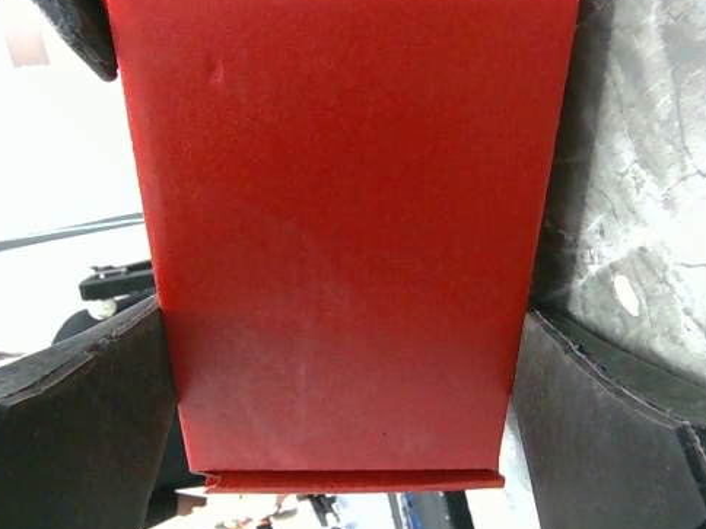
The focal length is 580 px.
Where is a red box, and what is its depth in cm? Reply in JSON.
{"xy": [343, 110], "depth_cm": 10.3}
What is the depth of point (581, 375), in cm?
9.5
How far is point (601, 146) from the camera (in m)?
0.108
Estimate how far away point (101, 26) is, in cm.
10.4
